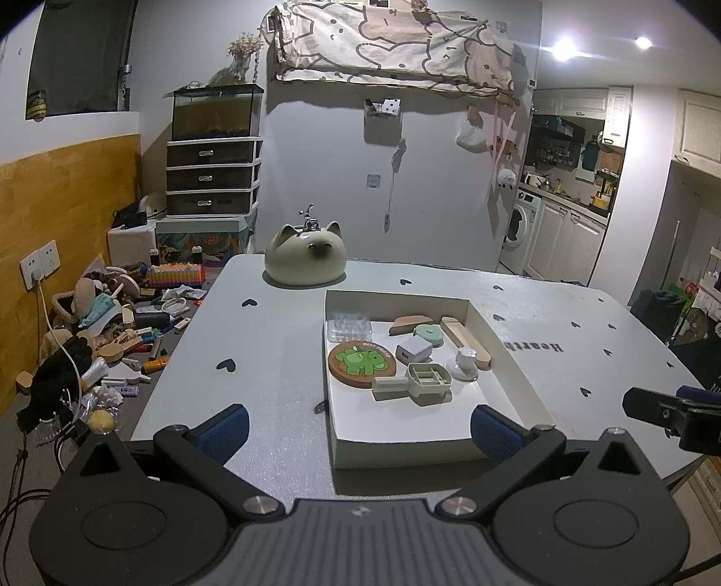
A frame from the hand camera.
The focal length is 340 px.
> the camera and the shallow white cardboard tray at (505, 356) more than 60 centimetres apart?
No.
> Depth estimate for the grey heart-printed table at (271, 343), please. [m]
0.492 metres.
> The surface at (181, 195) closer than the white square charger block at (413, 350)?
No.
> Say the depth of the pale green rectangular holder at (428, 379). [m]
0.447 metres.
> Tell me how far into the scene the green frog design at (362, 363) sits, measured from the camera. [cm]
46.1 centimetres.
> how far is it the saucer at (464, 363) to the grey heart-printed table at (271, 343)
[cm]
28.5 centimetres.
